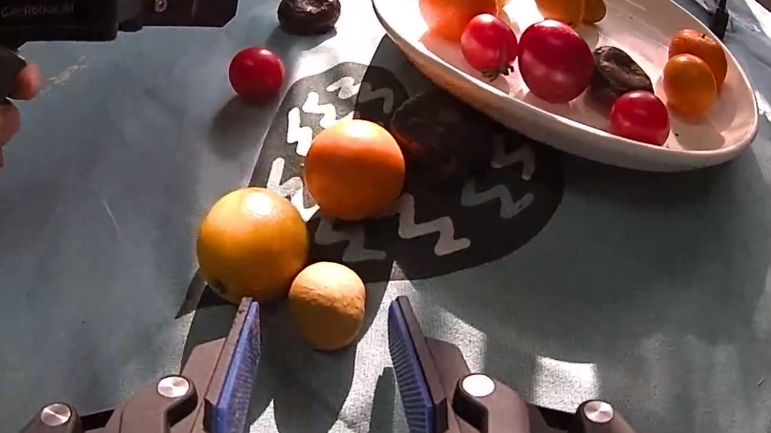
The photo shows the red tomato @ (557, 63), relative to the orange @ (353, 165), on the right.
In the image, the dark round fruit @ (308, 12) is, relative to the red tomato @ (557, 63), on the left.
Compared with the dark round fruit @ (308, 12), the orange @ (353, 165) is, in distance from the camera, closer.
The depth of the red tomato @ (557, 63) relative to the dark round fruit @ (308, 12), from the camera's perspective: closer.
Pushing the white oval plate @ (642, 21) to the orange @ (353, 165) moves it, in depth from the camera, closer
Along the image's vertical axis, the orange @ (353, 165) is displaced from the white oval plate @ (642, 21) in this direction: down.
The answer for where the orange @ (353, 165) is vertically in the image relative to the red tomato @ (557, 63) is down.
